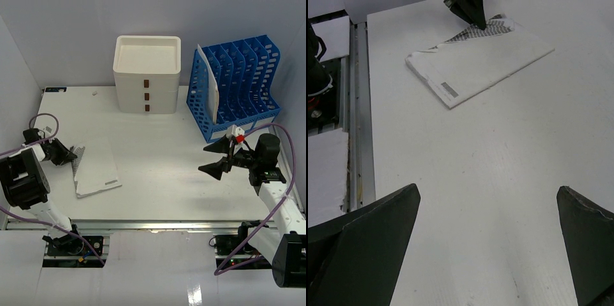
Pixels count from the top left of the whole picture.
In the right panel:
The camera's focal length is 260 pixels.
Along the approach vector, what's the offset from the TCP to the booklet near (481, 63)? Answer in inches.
Approx. 16 inches.
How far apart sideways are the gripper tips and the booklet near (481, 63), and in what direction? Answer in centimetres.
Left by 3 centimetres.
